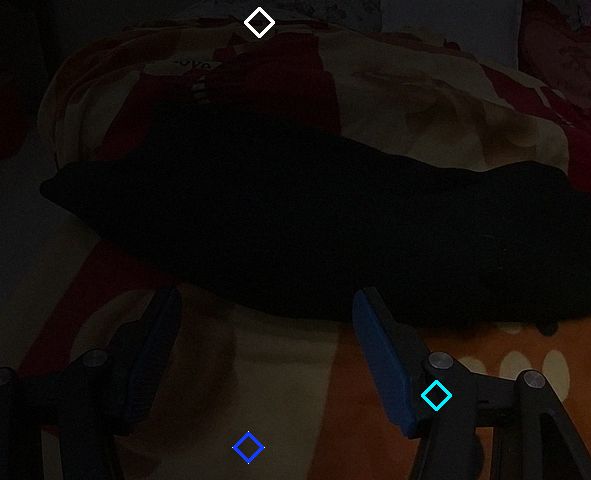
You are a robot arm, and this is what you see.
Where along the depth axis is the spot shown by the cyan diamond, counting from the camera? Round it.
7 cm
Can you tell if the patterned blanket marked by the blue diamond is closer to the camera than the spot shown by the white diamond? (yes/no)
Yes
